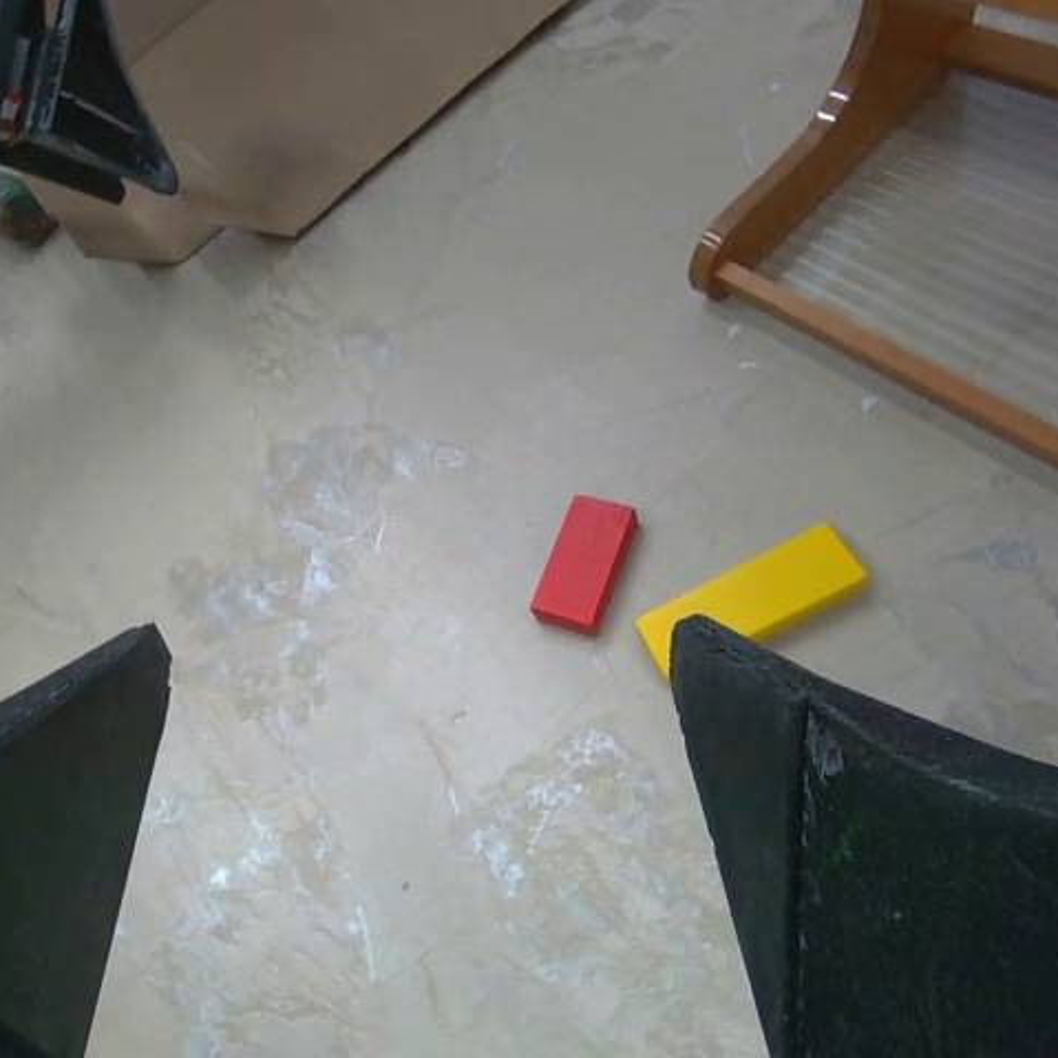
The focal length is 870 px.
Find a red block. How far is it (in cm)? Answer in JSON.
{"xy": [586, 559], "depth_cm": 37.6}
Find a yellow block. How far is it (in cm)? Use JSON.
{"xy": [787, 584], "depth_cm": 34.2}
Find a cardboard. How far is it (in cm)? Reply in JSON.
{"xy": [277, 98], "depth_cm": 62.3}
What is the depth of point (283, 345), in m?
0.512
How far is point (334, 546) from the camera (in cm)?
43.9
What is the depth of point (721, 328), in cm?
41.8
